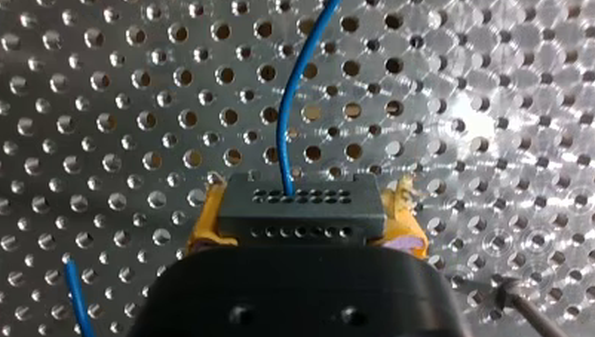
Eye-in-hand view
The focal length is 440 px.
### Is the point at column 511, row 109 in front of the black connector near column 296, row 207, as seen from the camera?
no

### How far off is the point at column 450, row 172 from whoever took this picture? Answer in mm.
about 219 mm

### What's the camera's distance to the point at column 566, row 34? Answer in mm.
about 206 mm

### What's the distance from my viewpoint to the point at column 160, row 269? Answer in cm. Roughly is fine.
about 23 cm

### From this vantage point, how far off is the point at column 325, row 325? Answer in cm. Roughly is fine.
about 7 cm

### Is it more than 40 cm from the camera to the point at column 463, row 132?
no

